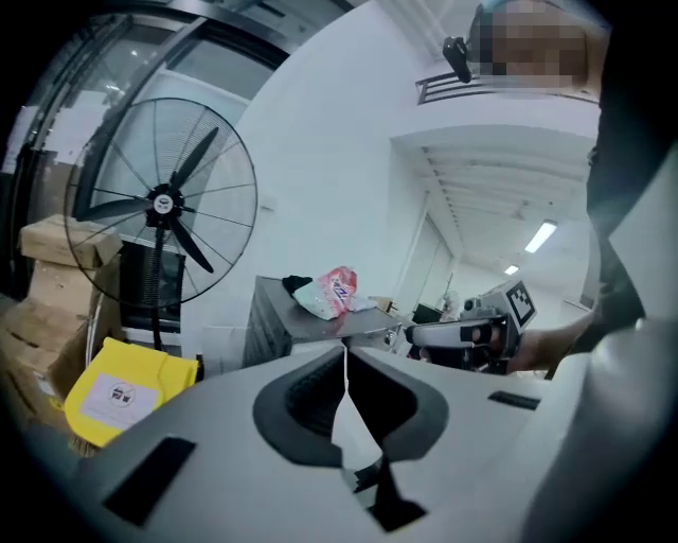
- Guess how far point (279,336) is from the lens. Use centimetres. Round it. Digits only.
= 42
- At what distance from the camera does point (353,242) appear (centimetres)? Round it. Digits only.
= 145
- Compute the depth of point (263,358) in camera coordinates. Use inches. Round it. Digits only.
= 20
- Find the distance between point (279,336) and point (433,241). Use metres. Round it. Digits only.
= 3.69
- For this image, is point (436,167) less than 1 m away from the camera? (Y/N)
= N.
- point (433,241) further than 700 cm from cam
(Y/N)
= N.
